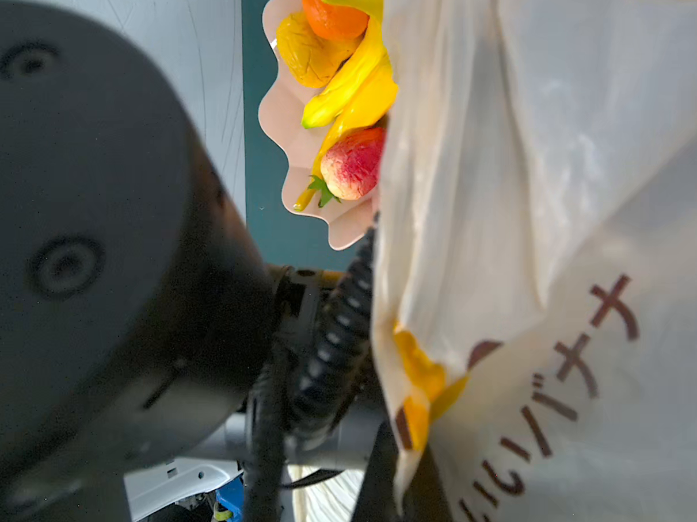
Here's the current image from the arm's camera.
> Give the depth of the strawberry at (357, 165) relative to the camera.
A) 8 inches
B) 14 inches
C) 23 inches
B)
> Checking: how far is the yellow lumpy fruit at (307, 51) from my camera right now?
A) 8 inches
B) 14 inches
B)
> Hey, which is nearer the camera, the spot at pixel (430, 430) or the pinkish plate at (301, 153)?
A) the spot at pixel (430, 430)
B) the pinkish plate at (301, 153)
A)
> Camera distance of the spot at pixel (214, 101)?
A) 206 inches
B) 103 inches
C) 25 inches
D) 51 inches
C)
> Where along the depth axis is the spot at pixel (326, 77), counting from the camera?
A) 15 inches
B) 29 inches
A)
